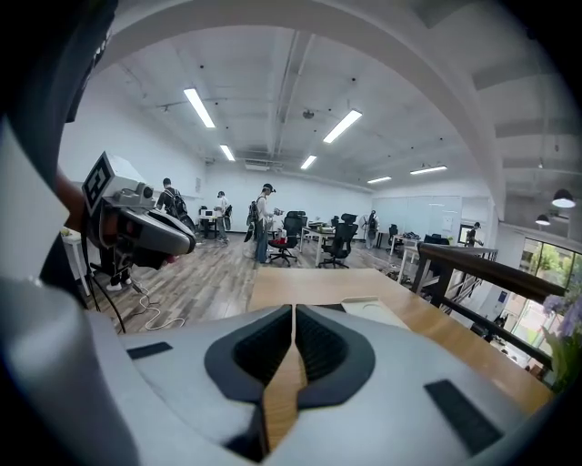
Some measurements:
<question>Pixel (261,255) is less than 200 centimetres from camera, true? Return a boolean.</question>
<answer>False</answer>
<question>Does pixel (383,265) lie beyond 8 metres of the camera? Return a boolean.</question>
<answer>False</answer>
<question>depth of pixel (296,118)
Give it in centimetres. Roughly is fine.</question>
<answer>283 centimetres.</answer>
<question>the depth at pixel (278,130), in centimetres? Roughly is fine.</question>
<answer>329 centimetres.</answer>
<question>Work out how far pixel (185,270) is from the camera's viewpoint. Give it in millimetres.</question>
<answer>2042 millimetres.</answer>
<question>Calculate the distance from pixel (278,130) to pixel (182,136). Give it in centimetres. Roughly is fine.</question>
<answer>299 centimetres.</answer>
